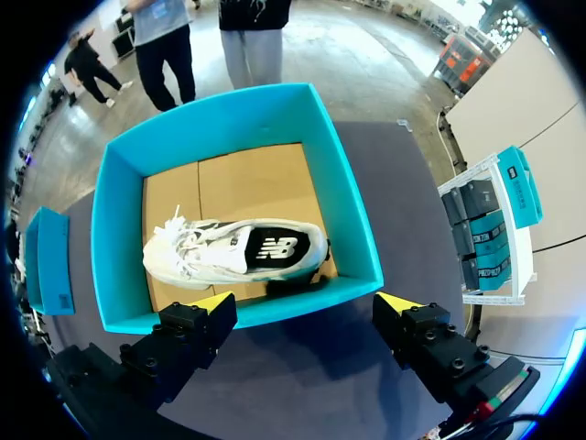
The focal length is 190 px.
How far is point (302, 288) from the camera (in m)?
0.282
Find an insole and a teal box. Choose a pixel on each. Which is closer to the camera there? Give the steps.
Insole: at (271, 247), depth ≈ 21.7 cm
Teal box: at (281, 114), depth ≈ 28.0 cm
Depths: 21.7 < 28.0
Closer to the camera: insole
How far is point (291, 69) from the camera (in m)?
1.487
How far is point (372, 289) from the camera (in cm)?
18.4
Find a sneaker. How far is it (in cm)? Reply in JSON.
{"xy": [200, 254], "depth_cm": 20.3}
